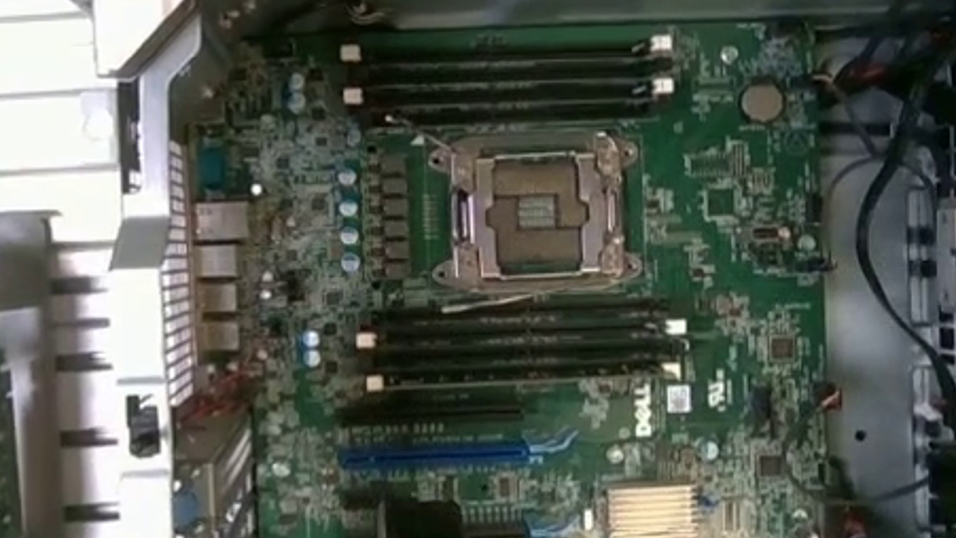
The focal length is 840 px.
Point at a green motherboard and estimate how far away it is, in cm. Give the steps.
Pixel: (607, 397)
Edge pixels: (233, 336), (822, 326)
Size in pixels = √((822 − 233)² + (336 − 326)²) = 589 px
Physical size ≈ 29.0 cm
Depth = focal length × physical size ÷ size in pixels = 840 × 29.0 ÷ 589 = 41.4 cm
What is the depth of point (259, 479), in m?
0.411
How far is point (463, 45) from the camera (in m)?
0.405
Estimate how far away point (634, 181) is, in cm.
40.9
